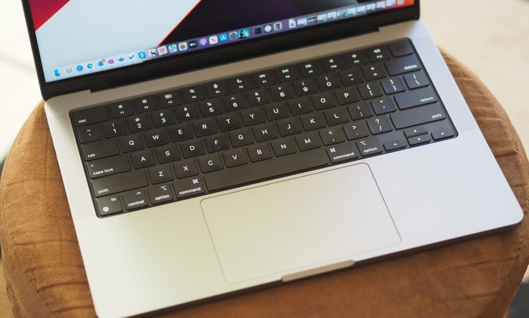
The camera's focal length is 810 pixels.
Which is of larger size, the shift key @ (x=119, y=183) or the trackpad @ (x=298, y=222)?
A. the shift key
B. the trackpad
=> B
Straight-line distance, the black keyboard key @ (x=265, y=169) to the shift key @ (x=119, y=183)?
A. 10.8 centimetres
B. 21.9 centimetres
C. 15.4 centimetres
D. 7.6 centimetres
=> A
how long is the laptop keyboard
A. 45.7 centimetres
B. 16.5 centimetres
C. 27.5 centimetres
D. 9.9 centimetres
=> C
